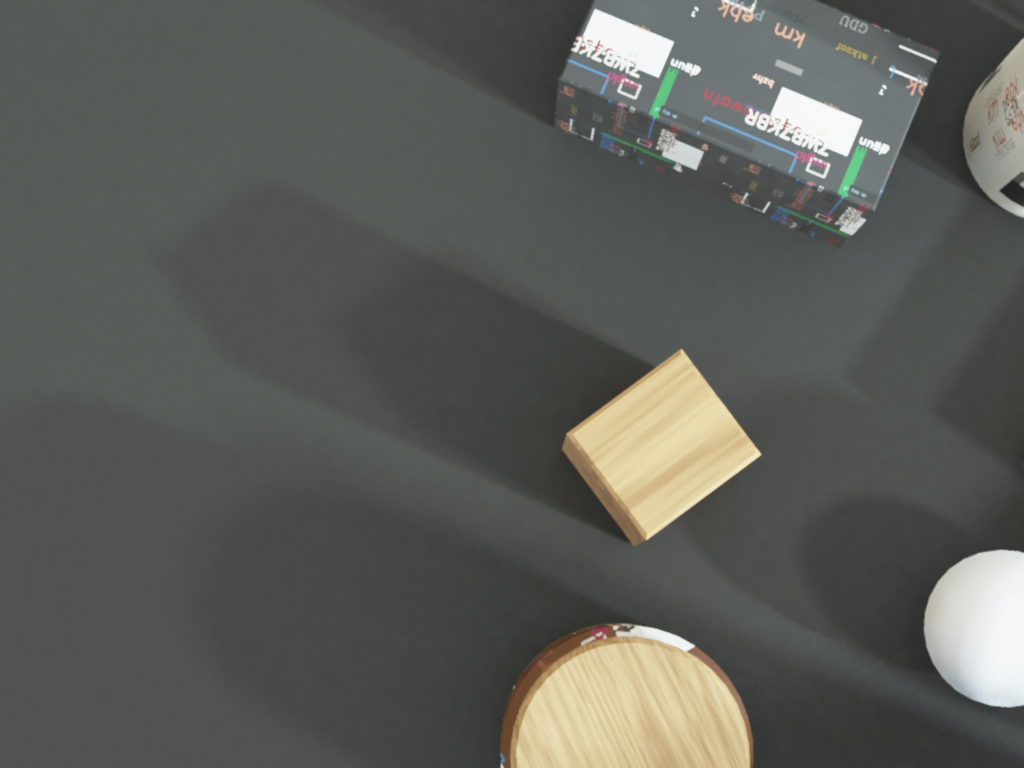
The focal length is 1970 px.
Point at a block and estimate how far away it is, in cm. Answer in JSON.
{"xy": [658, 448], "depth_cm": 68.2}
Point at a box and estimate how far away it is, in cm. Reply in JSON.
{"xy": [749, 102], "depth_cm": 69.4}
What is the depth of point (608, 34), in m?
0.70
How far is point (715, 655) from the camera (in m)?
0.75
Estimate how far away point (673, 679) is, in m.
0.65
